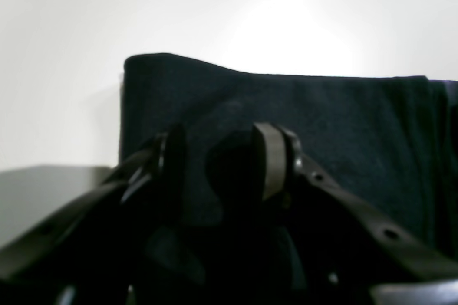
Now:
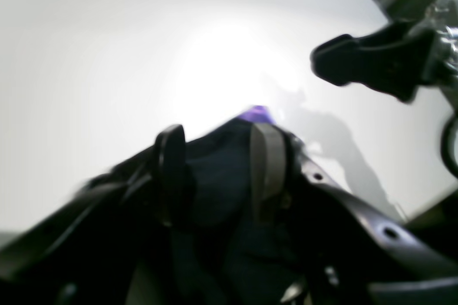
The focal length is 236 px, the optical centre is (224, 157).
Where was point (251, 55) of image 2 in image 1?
out of view
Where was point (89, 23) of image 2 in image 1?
out of view
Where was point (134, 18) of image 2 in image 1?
out of view
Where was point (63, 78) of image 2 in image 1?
out of view
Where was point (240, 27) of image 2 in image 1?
out of view
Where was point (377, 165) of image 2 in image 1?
out of view
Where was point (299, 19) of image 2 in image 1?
out of view
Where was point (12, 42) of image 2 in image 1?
out of view
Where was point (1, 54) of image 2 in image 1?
out of view
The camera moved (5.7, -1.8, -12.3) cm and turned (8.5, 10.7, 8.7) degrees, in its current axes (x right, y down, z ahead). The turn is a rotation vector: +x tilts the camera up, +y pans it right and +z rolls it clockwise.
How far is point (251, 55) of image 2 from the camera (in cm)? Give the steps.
In image 1: out of view, so can't triangulate
Estimated depth: about 38.2 cm
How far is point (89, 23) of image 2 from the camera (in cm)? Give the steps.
In image 1: out of view, so can't triangulate
Estimated depth: about 28.4 cm
